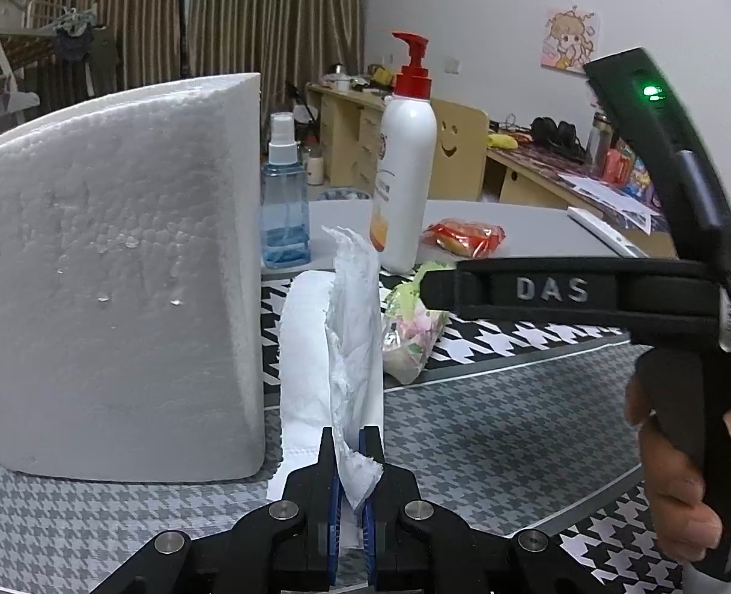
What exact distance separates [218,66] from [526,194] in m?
3.229

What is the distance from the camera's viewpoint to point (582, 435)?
7.62 inches

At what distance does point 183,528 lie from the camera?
0.128 metres

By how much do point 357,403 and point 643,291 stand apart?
9.4 centimetres

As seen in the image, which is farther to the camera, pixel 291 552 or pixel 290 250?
pixel 290 250

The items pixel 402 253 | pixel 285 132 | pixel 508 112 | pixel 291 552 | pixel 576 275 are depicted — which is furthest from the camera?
pixel 508 112

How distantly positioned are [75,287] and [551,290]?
133 millimetres

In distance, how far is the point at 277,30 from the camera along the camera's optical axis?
2.784m

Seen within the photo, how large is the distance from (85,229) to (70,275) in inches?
0.62

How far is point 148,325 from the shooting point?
91 millimetres

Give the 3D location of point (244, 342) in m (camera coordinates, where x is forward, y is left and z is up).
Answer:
(0.114, 0.039, -0.014)

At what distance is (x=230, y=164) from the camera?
82mm

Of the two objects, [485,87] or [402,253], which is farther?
[485,87]

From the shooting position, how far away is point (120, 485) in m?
0.138

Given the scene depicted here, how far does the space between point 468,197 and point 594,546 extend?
1.080m

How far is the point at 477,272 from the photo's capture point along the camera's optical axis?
0.364 feet

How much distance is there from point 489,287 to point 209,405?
0.101 meters

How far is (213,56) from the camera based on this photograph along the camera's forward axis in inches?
106.70

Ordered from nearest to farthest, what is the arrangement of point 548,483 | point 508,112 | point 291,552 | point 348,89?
point 291,552, point 548,483, point 508,112, point 348,89

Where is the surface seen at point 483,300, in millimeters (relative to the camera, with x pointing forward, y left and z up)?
(113, -37, -1)

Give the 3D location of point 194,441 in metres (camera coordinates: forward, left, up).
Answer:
(0.126, 0.067, -0.055)

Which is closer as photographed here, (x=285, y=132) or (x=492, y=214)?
(x=285, y=132)

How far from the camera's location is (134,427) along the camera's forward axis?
0.377 ft
